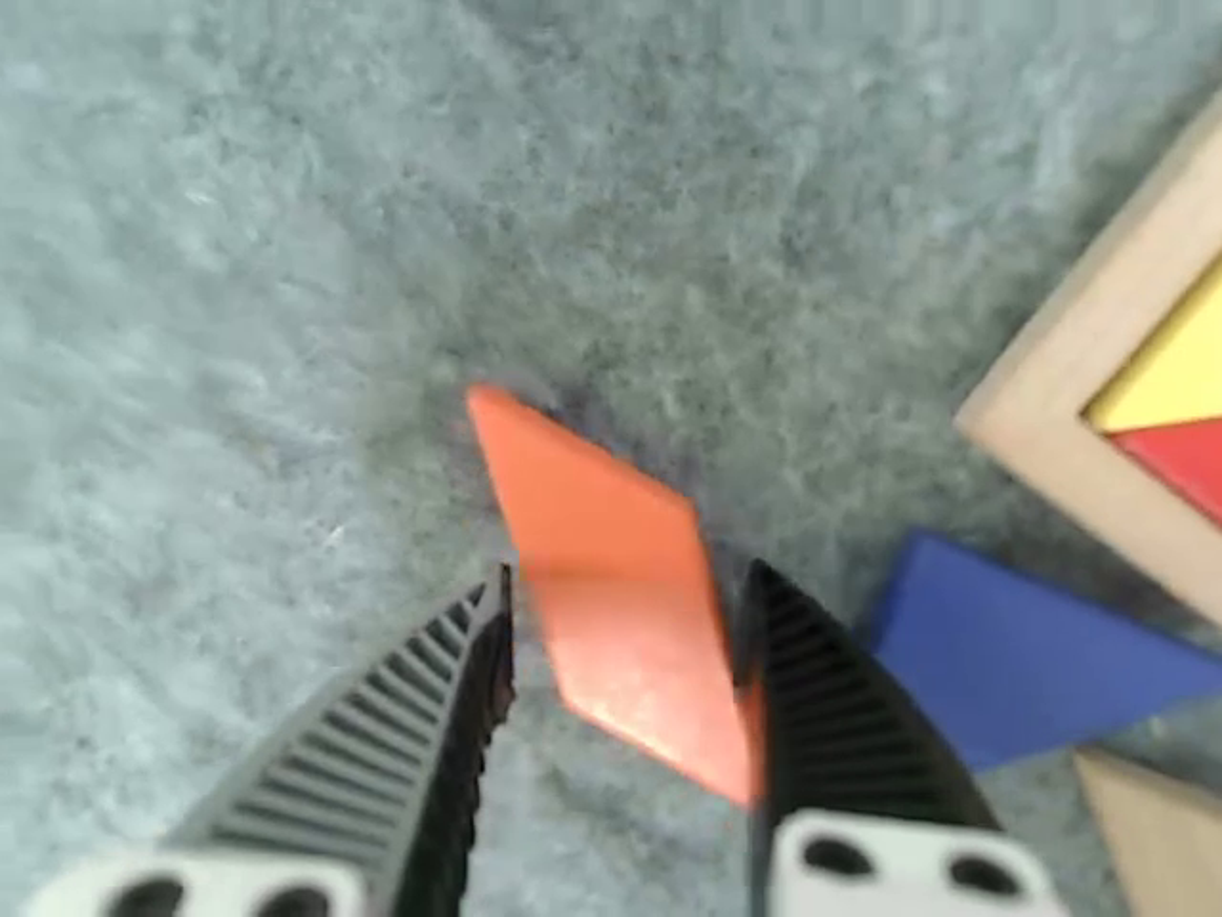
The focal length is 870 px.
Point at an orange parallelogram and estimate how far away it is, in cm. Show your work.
Position in the image: (608, 545)
Edges: (538, 618), (707, 563)
Span in pixels = √((707 - 538)² + (618 - 563)²) = 178 px
True span ≈ 2.4 cm
Distance from the camera = focal length · true span / span in pixels = 870 · 2.4 / 178 = 11.7 cm
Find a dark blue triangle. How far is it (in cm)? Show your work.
Position in the image: (1020, 667)
Edges: (1001, 762), (1071, 597)
Span in pixels = √((1071 - 1001)² + (762 - 597)²) = 179 px
True span ≈ 2.5 cm
Distance from the camera = focal length · true span / span in pixels = 870 · 2.5 / 179 = 12.2 cm
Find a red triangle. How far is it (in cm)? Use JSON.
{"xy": [1180, 453], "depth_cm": 10.2}
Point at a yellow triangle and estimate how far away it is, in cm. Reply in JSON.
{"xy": [1169, 383], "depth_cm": 10.0}
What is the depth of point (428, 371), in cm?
11.9
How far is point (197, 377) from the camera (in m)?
0.122
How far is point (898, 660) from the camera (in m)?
0.116
